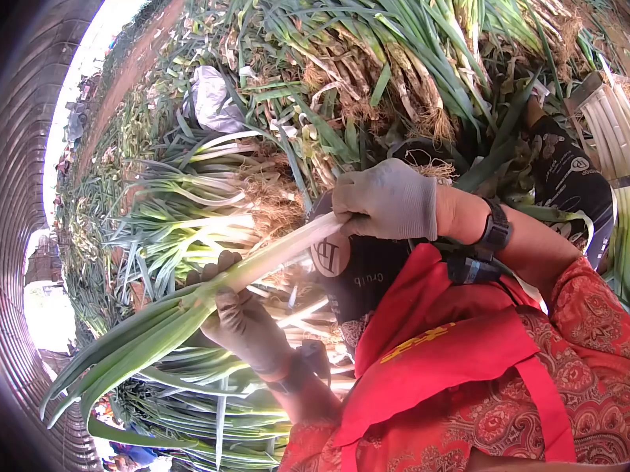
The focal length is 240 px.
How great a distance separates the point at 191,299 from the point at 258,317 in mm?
85

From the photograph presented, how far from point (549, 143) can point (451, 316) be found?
0.49m

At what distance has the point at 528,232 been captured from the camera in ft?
0.63

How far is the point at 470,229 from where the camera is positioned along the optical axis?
20.7 cm

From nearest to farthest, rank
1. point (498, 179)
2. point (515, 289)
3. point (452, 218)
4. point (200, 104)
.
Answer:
1. point (452, 218)
2. point (515, 289)
3. point (498, 179)
4. point (200, 104)

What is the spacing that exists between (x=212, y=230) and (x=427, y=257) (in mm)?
655

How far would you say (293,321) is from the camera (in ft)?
2.46

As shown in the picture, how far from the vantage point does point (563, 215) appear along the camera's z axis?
25.5cm

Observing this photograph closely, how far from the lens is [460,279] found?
0.23 m

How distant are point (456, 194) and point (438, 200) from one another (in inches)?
0.88

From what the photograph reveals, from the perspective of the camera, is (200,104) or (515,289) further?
(200,104)

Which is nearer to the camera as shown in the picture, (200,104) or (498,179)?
(498,179)

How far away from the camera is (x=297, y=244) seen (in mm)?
279

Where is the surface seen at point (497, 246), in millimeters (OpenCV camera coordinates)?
(195, 13, 206)

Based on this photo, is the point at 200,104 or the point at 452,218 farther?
the point at 200,104

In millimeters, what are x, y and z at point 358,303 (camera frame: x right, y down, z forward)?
(62, 101, 345)

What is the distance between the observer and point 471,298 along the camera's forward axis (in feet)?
1.04

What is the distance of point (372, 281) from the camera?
33.4cm

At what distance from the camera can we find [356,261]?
33.5cm

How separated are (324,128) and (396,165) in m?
0.46

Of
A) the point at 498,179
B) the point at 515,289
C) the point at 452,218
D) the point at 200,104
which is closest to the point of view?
the point at 452,218

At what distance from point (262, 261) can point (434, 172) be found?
0.29m

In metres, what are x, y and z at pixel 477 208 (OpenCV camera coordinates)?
(0.164, -0.028, 0.204)
